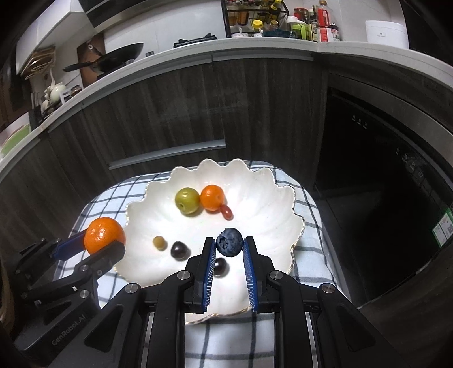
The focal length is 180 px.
To make 'the green fruit at (187, 197) is ___ the camera than the blueberry at (230, 242)' false, which would you put in the blank, closer to or farther from?
Closer to.
Suppose you set the blueberry at (230, 242) and the green fruit at (187, 197) one over the other. Which one could fully conceal the other beneath it, the blueberry at (230, 242) or the green fruit at (187, 197)?
The green fruit.
If the robot must push one through a tight opening, which is the riskier choice, the blueberry at (230, 242) or the green fruit at (187, 197)?
The green fruit.
